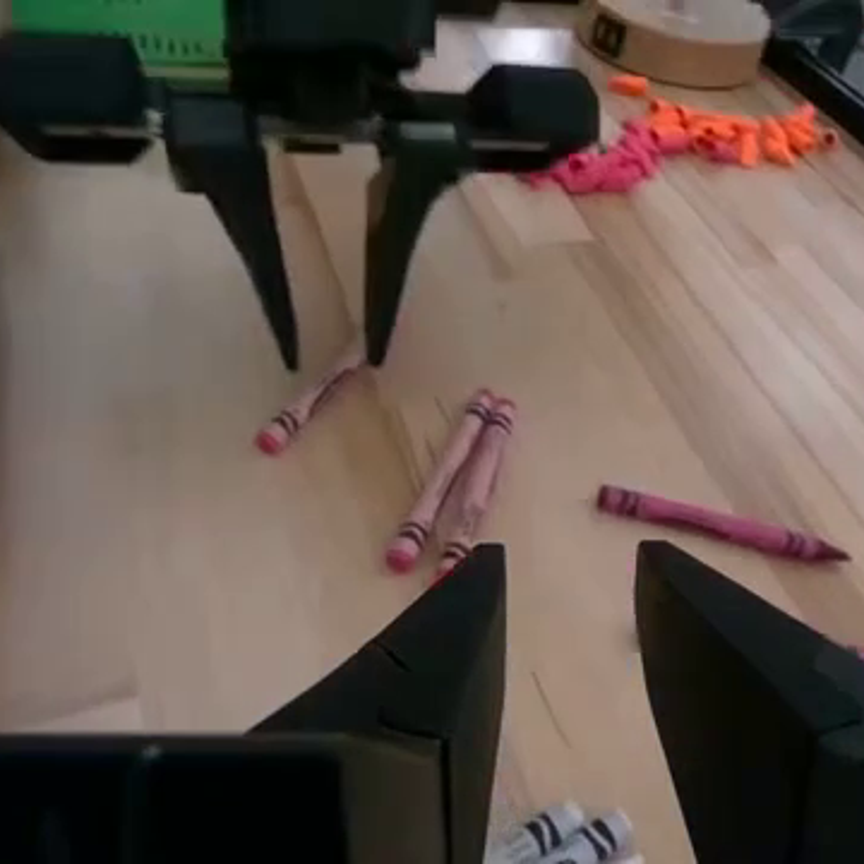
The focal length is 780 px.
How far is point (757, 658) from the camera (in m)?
0.071
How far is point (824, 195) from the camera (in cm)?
47.4
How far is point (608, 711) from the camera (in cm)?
22.7
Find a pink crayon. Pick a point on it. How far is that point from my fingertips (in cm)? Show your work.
Where the fingertips would meet: at (584, 569), depth: about 10.9 cm
Pink crayon: at (769, 538), depth: about 27.5 cm
Forward = object depth - fingertip depth = 27.5 - 10.9 = 16.6 cm
Right of the fingertips: about 8.2 cm
Down from the fingertips: about 1.8 cm
Distance = sqrt(forward^2 + right^2 + down^2) = sqrt(16.6^2 + 8.2^2 + 1.8^2) = 18.6 cm
